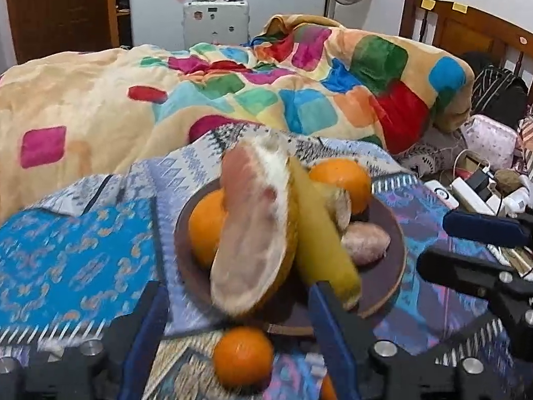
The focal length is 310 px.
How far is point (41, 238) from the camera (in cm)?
26.2
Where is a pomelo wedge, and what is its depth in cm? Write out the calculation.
Position in the image: (254, 236)
Edges: (247, 313), (265, 135)
Span in the image = √((265 - 247)² + (313 - 135)²) = 179 px
Actual span ≈ 11.1 cm
Depth = focal length × actual span / span in the image = 310 × 11.1 / 179 = 19.2 cm
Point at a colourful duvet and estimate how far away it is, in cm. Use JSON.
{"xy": [188, 104], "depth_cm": 49.5}
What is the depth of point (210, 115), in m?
0.47
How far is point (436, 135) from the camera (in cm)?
67.0
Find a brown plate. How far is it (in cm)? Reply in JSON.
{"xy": [391, 251], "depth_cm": 23.8}
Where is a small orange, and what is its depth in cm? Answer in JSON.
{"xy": [243, 356], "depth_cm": 16.5}
